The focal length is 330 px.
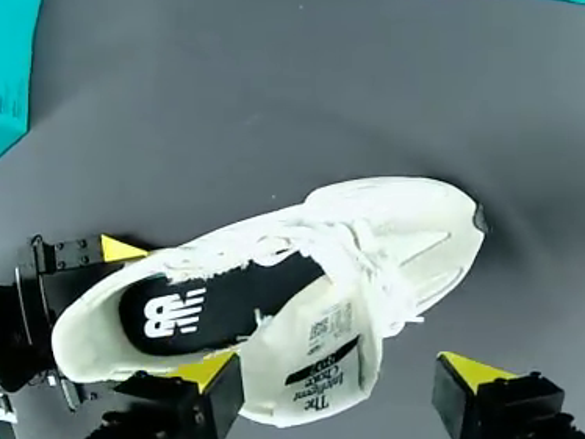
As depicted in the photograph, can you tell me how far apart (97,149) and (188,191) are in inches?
4.20

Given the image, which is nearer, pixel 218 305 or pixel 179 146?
pixel 218 305

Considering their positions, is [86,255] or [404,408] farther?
[404,408]

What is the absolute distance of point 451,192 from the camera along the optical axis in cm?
18.9

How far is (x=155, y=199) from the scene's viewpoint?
256 mm

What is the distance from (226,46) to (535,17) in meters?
0.31

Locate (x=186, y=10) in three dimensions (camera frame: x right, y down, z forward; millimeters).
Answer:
(-105, -193, 250)

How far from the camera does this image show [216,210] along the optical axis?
0.25 metres

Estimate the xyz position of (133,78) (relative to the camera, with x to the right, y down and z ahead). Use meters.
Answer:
(-0.148, -0.127, 0.256)

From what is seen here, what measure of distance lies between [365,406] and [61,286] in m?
0.28

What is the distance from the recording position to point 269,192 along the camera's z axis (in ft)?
0.81

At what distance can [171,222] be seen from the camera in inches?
10.07

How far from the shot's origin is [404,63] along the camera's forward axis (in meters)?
0.24

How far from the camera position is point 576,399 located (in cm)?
22.8

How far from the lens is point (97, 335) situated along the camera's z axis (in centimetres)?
19.0

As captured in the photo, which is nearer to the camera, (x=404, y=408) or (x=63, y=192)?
(x=404, y=408)
